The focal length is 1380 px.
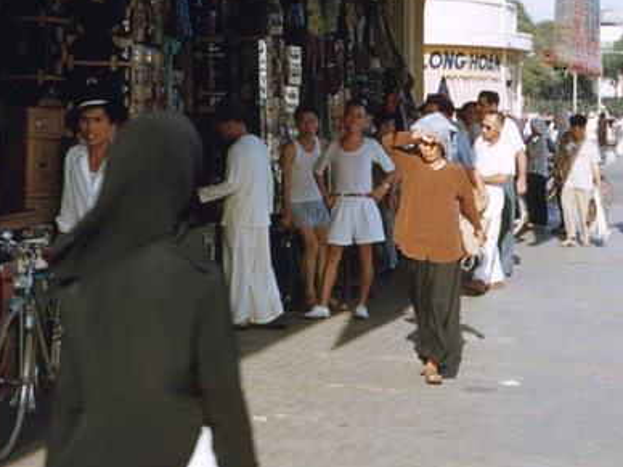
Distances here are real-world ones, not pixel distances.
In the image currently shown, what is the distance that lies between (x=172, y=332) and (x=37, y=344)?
4.82 meters

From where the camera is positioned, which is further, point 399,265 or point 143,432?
point 399,265

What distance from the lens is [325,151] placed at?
12.2m

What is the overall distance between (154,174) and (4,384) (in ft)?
15.1

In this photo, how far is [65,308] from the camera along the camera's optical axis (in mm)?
3017

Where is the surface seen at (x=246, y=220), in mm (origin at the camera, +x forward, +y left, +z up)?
(11014, 521, 103)

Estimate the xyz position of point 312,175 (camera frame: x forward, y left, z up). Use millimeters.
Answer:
(12178, -7, 512)

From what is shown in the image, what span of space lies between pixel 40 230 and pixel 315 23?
6.83 metres

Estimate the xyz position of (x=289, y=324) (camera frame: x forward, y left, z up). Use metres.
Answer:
(11.87, 0.19, -0.79)

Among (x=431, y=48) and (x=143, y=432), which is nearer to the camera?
(x=143, y=432)

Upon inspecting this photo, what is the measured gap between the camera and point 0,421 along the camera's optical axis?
281 inches

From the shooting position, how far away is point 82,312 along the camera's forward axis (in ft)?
9.72

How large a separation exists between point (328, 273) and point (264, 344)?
1.60 meters

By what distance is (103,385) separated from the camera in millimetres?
2915

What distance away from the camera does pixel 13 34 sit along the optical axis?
31.5 feet

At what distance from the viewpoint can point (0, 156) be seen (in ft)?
31.0

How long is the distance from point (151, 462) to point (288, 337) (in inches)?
328

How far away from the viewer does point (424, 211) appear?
943 centimetres

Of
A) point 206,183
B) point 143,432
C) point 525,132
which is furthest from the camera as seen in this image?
point 525,132

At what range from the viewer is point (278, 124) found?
42.4ft

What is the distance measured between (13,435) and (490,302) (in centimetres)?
717

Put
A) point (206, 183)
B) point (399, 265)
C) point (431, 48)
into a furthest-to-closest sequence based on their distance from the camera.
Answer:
1. point (431, 48)
2. point (399, 265)
3. point (206, 183)
